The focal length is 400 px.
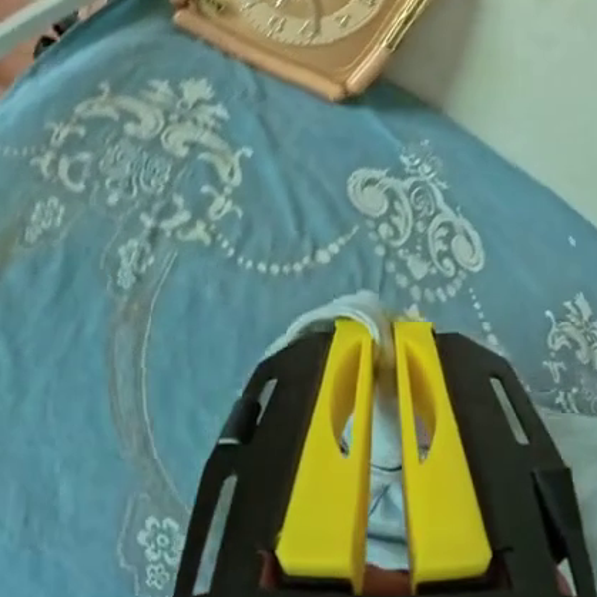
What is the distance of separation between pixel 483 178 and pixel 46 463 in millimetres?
725

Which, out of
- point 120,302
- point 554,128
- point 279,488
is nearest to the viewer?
point 279,488

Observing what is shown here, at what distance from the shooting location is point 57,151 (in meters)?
0.40

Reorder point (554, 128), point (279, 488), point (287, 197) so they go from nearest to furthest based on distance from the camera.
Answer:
1. point (279, 488)
2. point (287, 197)
3. point (554, 128)

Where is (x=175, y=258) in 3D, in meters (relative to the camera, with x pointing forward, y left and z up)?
(0.391, 0.121, 0.040)

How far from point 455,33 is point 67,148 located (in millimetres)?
617

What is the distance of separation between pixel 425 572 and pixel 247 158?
19.16 inches

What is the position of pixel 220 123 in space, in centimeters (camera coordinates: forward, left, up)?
(49.7, 10.7, 22.4)

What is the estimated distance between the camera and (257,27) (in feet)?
1.85

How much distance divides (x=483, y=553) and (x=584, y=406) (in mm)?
593

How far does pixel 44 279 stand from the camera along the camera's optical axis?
0.34 m

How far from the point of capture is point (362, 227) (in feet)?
1.61

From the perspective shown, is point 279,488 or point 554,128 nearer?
point 279,488

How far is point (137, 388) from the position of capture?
0.32m

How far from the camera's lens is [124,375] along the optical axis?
323 mm

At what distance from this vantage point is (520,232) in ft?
2.00

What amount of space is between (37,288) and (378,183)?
1.409ft

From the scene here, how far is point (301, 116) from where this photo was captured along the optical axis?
55.2 cm

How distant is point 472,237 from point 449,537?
0.57 meters

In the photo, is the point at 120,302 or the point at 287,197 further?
the point at 287,197

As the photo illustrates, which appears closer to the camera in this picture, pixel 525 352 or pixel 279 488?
pixel 279 488

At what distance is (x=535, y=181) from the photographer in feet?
2.34

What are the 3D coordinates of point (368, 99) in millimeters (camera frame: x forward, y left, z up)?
(630, -105, 339)
